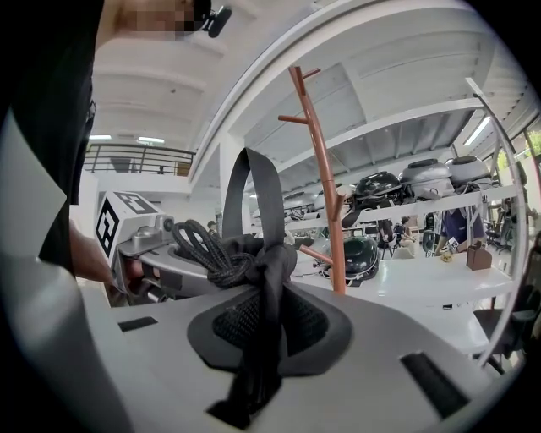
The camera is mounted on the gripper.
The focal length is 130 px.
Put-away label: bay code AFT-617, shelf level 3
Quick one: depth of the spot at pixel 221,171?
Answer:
1.54 m.
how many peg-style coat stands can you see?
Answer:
There is one coat stand.
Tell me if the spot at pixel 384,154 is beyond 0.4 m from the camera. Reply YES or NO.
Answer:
YES.
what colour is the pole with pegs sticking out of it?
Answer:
reddish brown
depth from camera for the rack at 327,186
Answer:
0.30 m.
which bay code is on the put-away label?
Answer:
The bay code is AFT-617.
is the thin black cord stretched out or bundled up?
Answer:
bundled up
